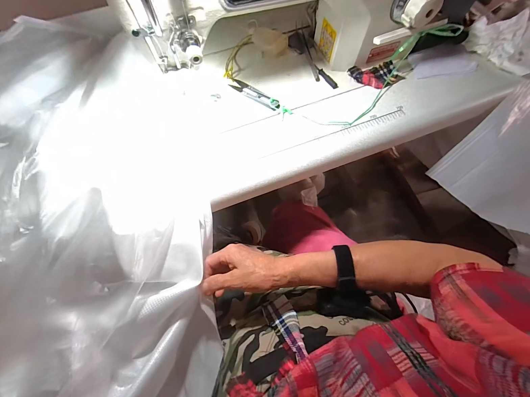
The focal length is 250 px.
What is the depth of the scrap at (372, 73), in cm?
41.9
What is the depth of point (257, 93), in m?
0.41
